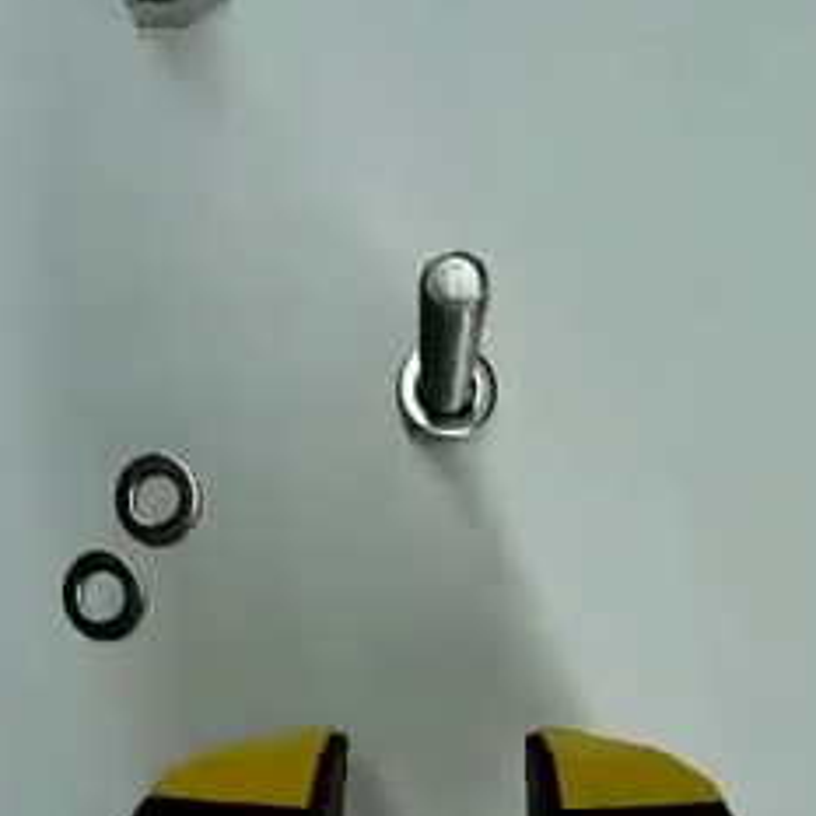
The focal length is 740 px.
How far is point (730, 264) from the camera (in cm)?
16.1
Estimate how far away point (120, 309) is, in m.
0.16
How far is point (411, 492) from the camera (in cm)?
15.0
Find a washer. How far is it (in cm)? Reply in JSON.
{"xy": [159, 467], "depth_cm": 15.2}
